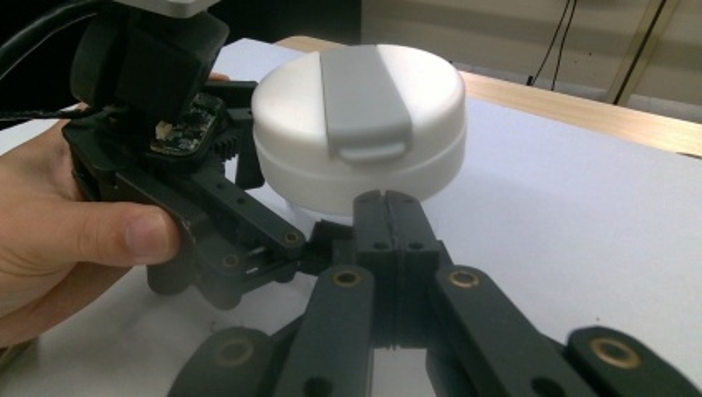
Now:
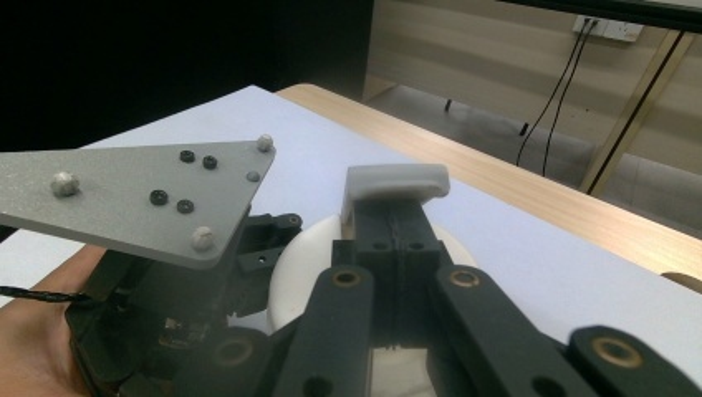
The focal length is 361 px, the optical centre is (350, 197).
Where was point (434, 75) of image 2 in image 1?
[430, 37]
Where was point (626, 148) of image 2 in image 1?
[634, 87]
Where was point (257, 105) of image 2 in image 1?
[251, 53]
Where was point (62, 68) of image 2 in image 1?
[58, 48]
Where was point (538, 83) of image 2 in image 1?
[536, 32]
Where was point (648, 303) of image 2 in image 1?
[655, 173]
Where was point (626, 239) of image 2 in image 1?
[632, 131]
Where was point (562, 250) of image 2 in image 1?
[564, 139]
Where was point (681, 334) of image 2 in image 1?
[689, 194]
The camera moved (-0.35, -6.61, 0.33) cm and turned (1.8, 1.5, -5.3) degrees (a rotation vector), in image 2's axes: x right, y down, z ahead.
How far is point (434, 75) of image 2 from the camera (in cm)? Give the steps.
Same point in image 1: (430, 37)
Lens distortion: small
Without the rotation = (430, 37) rotated by (-1.8, -1.5, 5.3) degrees = (433, 59)
Disparity in y = 59 - 75 = -16 px
Pixels from centre = 59 - 197 = -138 px
Depth = (focal length × move down - pixels from centre × move ahead) / disparity = (361 × (-6.61) - (-138) × 0.33) / (-16) = (-2386.21 - (-45.54)) / (-16) = -2340.67 / (-16) = 146.3 cm
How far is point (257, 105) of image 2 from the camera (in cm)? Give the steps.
Same point in image 1: (251, 53)
Lens distortion: small
Without the rotation = (251, 53) rotated by (-1.8, -1.5, 5.3) degrees = (255, 56)
Disparity in y = 56 - 105 = -49 px
Pixels from centre = 56 - 197 = -141 px
Depth = (focal length × move down - pixels from centre × move ahead) / disparity = (361 × (-6.61) - (-141) × 0.33) / (-49) = (-2386.21 - (-46.53)) / (-49) = -2339.68 / (-49) = 47.7 cm
